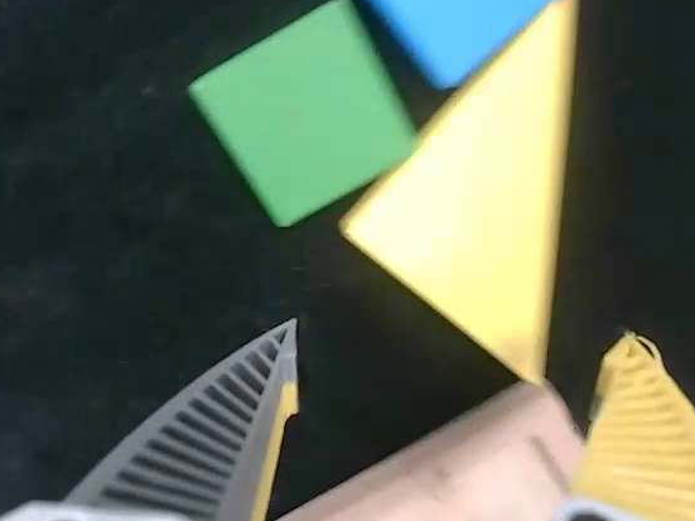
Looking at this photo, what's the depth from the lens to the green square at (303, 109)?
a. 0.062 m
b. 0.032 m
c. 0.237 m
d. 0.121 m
d
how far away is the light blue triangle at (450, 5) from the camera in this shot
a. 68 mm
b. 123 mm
b
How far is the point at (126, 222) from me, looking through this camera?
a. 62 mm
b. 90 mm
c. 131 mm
c
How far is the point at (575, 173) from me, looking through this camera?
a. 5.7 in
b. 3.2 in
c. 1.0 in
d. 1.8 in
a
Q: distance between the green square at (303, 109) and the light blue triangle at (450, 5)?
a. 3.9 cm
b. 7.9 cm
a
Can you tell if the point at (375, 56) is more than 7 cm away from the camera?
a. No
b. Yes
b
